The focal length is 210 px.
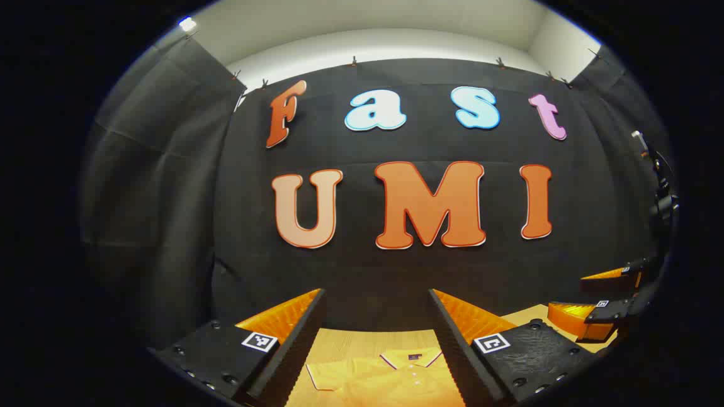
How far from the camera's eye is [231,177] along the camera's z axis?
2.542 feet

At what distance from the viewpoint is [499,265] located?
571mm

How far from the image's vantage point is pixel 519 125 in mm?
504

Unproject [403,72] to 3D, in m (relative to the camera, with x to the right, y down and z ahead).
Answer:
(0.165, -0.651, 0.686)

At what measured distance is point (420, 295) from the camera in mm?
642

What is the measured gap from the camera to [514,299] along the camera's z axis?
0.555 metres

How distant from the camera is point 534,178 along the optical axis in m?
0.486

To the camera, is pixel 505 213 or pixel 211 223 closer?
pixel 505 213

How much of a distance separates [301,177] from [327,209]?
17.1cm

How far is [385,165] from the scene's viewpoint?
66.8 centimetres

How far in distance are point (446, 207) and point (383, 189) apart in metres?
0.223

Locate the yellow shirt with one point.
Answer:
[393, 386]

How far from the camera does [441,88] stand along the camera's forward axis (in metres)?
0.656

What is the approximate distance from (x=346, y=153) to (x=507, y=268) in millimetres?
774

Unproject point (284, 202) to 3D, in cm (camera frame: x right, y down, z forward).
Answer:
(-29.3, -0.6, 72.5)

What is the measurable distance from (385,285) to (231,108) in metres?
1.325
